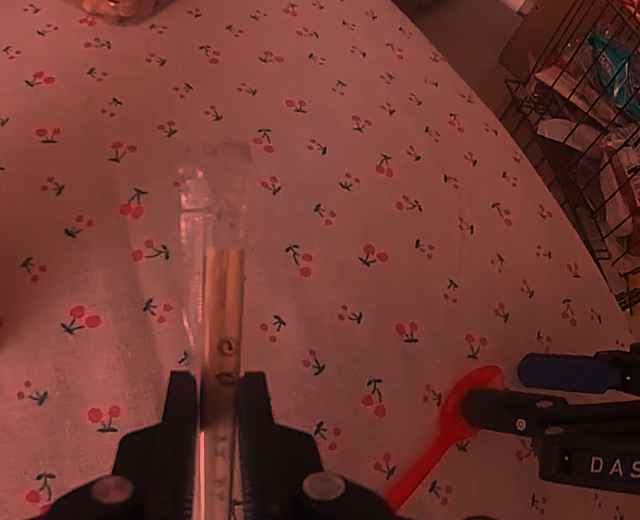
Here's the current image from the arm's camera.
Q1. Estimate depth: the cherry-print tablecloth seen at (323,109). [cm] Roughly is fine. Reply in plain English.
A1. About 32 cm from the camera.

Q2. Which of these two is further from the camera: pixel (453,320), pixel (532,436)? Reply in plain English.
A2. Pixel (453,320), I'd say.

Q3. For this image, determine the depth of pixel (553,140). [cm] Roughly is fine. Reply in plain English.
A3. Its depth is about 56 cm.

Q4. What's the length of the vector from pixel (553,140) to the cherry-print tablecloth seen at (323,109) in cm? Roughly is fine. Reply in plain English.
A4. Straight line: 37 cm.

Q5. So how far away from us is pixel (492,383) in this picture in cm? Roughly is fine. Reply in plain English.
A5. Around 24 cm.

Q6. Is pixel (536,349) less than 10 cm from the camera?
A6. No

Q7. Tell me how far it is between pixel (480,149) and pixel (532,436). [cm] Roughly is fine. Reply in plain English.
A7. Estimated: 22 cm.

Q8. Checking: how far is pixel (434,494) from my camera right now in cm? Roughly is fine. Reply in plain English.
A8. Close to 22 cm.

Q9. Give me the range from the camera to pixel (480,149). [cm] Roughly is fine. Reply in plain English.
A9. It's roughly 35 cm from the lens.

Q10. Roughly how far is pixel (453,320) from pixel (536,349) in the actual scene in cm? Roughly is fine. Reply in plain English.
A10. About 6 cm.

